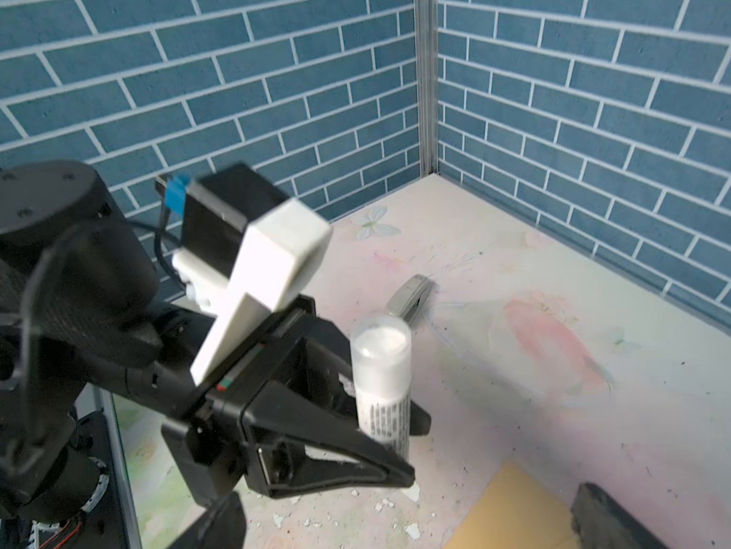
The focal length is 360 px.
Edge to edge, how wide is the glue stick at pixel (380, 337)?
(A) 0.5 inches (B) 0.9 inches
B
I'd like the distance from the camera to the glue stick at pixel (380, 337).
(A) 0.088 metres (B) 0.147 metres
B
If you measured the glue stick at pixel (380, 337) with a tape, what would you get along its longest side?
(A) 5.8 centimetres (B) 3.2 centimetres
A
